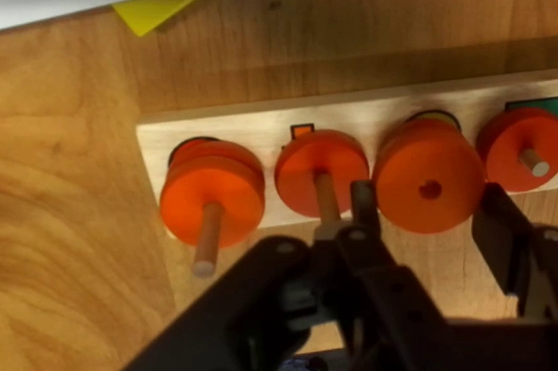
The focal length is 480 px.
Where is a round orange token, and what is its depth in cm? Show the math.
Position in the image: (430, 182)
Edges: (376, 187), (480, 162)
Size in pixels = sqrt((480 - 376)^2 + (187 - 162)^2) = 107 px
Physical size: about 3.5 cm
Distance = focal length * physical size / size in pixels = 480 * 3.5 / 107 = 15.7 cm
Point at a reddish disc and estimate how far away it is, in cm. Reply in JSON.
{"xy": [325, 151], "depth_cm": 17.7}
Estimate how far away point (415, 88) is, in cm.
18.6
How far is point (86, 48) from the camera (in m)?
0.169
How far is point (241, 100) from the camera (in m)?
0.186
